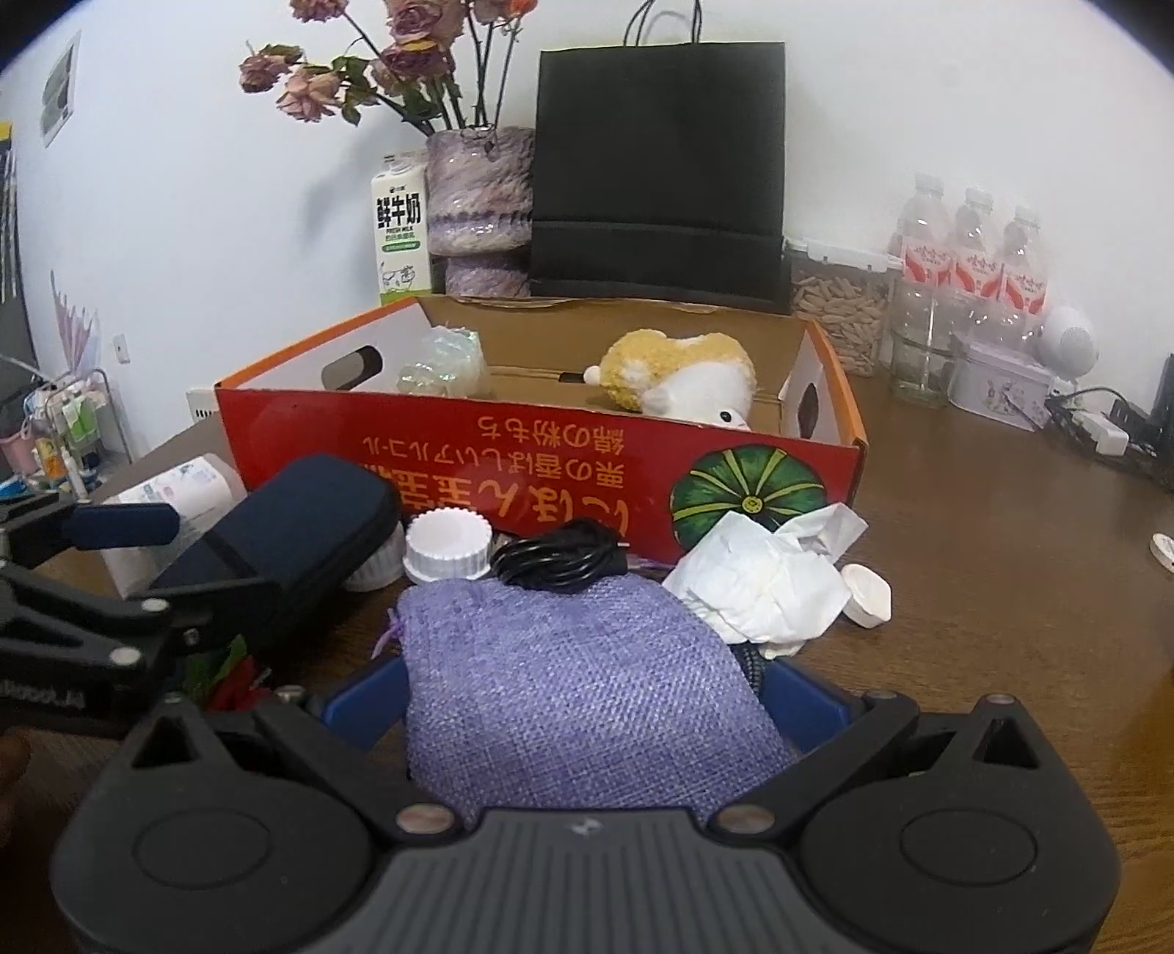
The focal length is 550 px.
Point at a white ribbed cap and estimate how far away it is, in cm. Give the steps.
Location: (450, 541)
Endpoints: (407, 545), (490, 545)
Apparent span = 490 - 407 = 83 px
Physical span: about 3.4 cm
Distance = focal length * physical span / apparent span = 550 * 3.4 / 83 = 22.5 cm
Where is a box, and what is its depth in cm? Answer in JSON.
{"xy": [544, 455], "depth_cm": 21.1}
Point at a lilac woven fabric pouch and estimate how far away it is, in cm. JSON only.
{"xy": [605, 697], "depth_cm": 13.8}
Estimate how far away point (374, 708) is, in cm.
10.8
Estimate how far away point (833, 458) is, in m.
0.178
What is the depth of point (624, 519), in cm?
21.8
